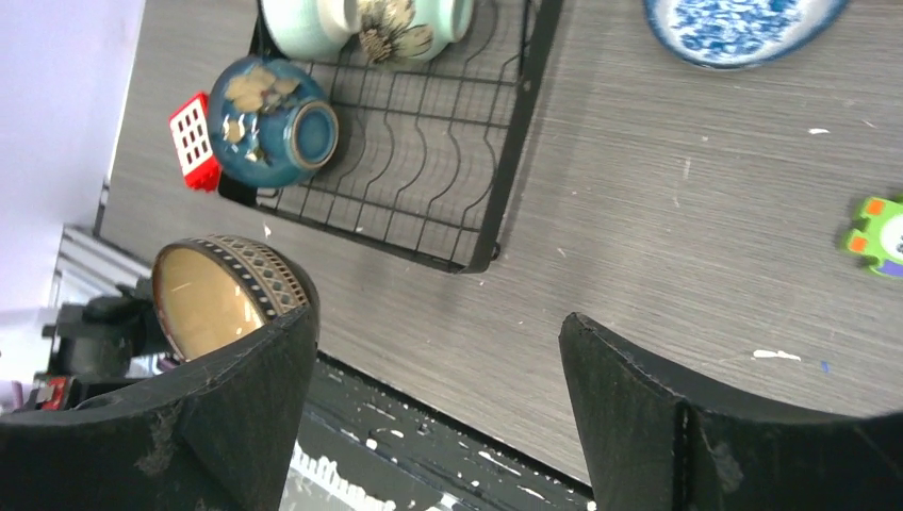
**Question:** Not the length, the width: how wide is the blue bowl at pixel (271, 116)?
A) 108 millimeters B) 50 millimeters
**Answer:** A) 108 millimeters

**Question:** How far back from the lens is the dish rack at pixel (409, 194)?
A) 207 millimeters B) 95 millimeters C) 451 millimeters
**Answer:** C) 451 millimeters

